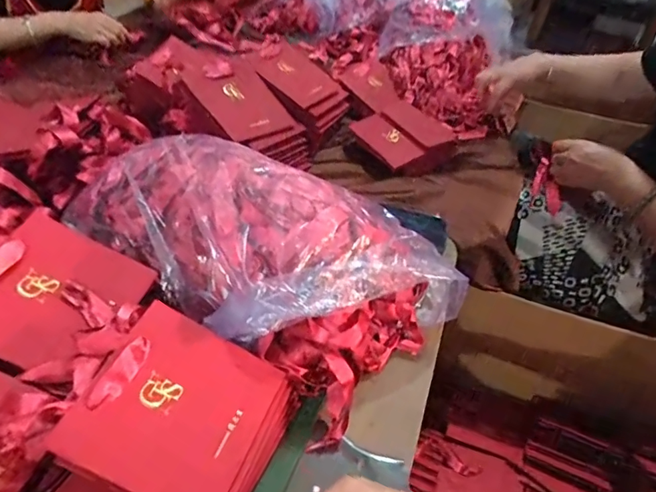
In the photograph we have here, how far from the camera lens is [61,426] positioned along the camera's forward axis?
1.238ft

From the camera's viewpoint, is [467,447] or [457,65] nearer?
[467,447]

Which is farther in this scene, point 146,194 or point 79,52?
point 79,52

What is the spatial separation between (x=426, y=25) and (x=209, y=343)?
3.117ft

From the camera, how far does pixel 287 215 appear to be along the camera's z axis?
1.717ft

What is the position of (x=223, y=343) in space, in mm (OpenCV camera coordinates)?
(-97, 91, 453)

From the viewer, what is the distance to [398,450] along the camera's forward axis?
1.652 ft

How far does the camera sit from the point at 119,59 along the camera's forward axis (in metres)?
1.069

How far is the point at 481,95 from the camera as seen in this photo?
3.324 ft

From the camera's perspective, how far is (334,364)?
47.9 cm

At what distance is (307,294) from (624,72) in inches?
36.31

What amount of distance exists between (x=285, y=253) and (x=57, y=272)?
0.761 ft

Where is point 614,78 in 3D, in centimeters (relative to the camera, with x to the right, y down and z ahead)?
(61.3, -35.9, 98.5)

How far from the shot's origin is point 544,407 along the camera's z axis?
0.915 m

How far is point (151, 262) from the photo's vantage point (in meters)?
0.545

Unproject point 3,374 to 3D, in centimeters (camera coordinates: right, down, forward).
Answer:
(-27.4, 10.9, 42.5)

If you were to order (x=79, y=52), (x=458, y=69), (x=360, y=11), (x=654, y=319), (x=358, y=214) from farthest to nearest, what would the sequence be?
(x=360, y=11) > (x=79, y=52) > (x=458, y=69) > (x=654, y=319) > (x=358, y=214)

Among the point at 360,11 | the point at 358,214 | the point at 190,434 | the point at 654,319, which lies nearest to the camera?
the point at 190,434

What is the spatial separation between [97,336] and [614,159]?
2.472ft

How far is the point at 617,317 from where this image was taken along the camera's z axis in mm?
830

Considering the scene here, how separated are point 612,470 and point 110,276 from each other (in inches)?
32.01

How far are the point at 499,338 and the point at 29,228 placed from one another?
722 millimetres

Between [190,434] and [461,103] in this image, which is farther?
[461,103]
